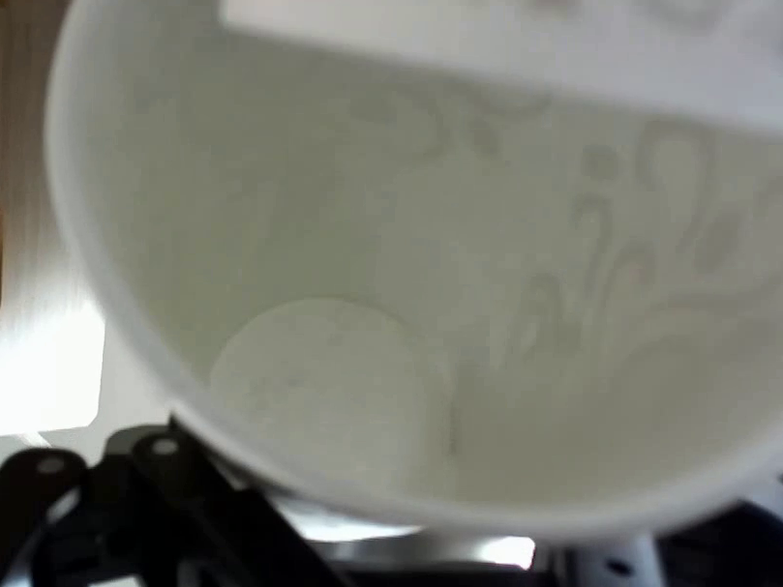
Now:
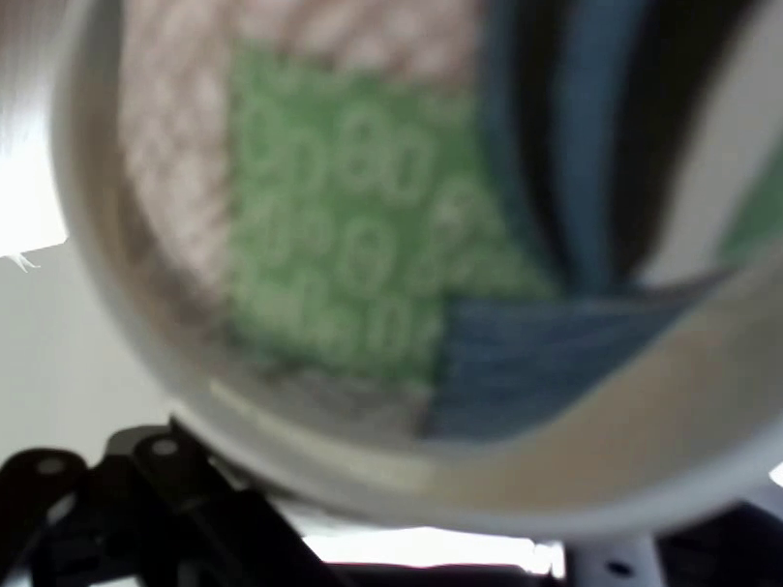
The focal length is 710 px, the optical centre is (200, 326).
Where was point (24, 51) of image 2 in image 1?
[44, 217]
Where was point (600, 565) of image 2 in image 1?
on the gripper
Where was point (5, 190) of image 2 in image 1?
[25, 358]
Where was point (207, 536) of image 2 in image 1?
on the gripper
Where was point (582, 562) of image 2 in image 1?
on the gripper
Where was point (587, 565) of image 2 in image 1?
on the gripper
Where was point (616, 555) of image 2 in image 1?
on the gripper
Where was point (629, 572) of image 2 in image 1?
on the gripper
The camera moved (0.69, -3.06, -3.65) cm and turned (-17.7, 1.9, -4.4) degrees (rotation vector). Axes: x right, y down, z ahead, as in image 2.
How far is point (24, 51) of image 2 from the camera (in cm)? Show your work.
Match in image 1: (44, 217)
Lens distortion: small
With the camera's turn undone = (44, 217) rotated by (17.7, -1.9, 4.4) degrees = (20, -43)
Parallax in y = -43 - 51 = -94 px
Pixels from centre = -43 - 326 = -369 px
Depth = (focal length · move down - pixels from centre · move ahead) / parallax = (710 · (-3.06) - (-369) · (-3.65)) / (-94) = (-2172.6 - 1346.85) / (-94) = -3519.45 / (-94) = 37.4 cm
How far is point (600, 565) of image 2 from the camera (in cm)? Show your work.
Match in image 1: it moves with the camera, so can't triangulate
Depth ≈ 8.6 cm
